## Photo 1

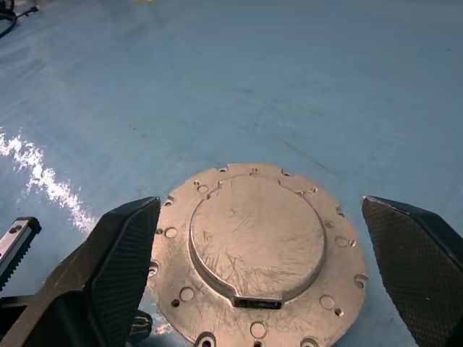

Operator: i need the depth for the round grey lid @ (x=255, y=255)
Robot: Approx. 10.4cm.
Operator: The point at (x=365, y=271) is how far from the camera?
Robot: Approx. 10.9cm.
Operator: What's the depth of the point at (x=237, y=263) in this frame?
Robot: Approx. 10.3cm.
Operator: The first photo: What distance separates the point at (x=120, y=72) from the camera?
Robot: Approx. 36.5cm.
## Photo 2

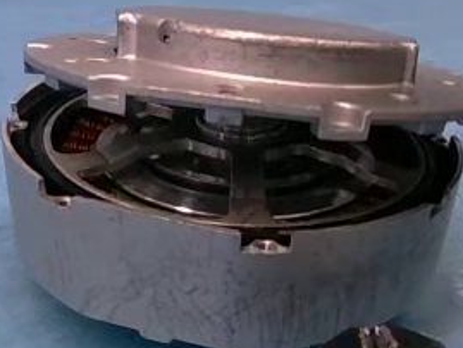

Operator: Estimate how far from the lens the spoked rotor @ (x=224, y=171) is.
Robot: Approx. 12.8cm.
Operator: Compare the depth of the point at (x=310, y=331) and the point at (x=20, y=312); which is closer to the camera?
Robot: The point at (x=310, y=331).
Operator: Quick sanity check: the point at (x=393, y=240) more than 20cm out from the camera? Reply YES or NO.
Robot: NO.
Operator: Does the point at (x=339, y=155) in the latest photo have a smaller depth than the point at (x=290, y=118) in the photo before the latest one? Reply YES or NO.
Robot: YES.
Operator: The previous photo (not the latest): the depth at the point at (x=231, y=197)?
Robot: Approx. 11.9cm.
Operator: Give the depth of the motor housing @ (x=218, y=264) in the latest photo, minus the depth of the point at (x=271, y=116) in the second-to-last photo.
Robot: -14.8cm.
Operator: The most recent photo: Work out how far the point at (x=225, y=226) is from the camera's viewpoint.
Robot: Approx. 10.7cm.
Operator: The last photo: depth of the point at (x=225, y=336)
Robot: Approx. 11.2cm.
